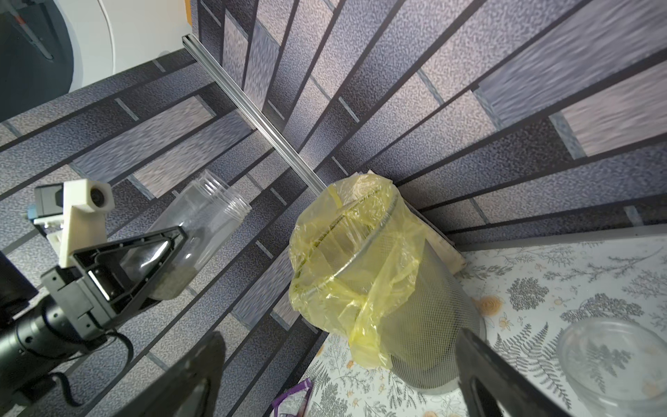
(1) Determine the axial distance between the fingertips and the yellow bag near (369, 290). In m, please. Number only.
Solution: 0.162
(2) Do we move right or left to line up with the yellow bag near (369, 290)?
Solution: right
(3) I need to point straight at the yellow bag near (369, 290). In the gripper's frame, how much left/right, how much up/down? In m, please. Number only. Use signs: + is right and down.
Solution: (0.040, 0.130)
